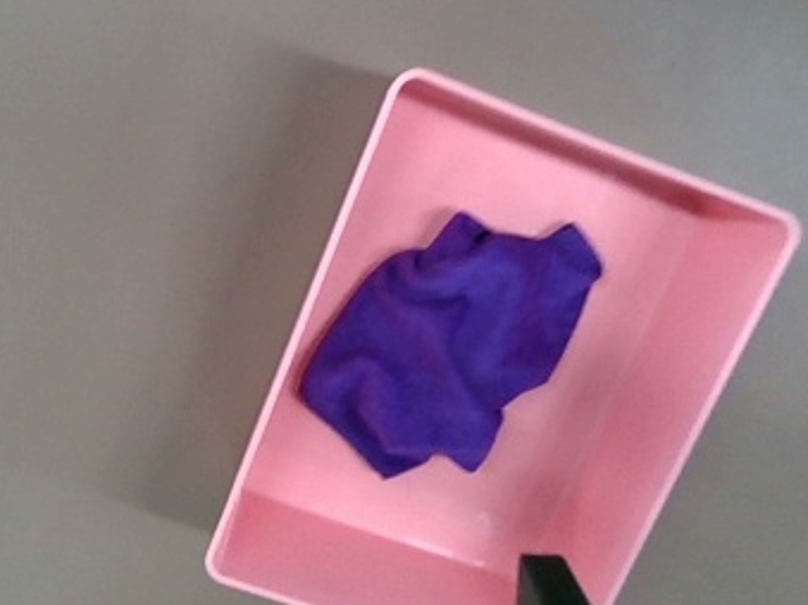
est. length of the cloth - 18.2 cm
the pink bin z distance from camera - 58.5 cm
object width the cloth - 12.5 cm
estimated 3D distance, the cloth seen at column 454, row 341 to the pink bin seen at column 358, row 582 - 16.5 cm
